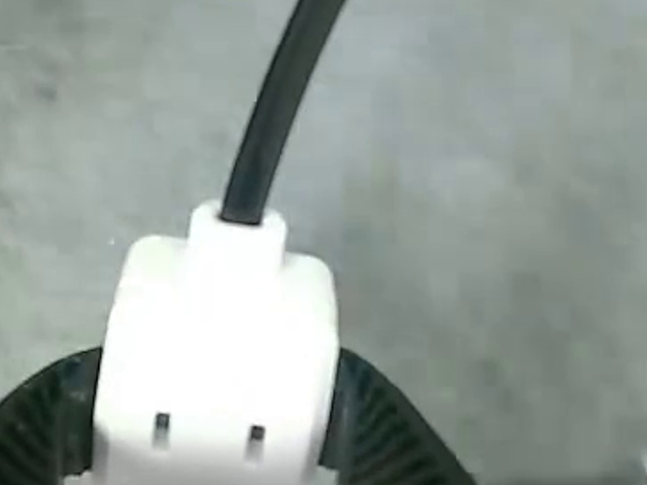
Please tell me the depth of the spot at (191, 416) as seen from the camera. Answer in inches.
4.4 in, roughly.
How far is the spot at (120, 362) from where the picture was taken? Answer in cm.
Around 11.3 cm.
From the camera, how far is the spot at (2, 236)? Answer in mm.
Approximately 173 mm.
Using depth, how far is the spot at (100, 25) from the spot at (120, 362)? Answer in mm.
approx 76 mm
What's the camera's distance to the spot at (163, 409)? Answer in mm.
Depth: 112 mm.
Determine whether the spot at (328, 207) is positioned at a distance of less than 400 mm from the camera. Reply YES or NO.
YES
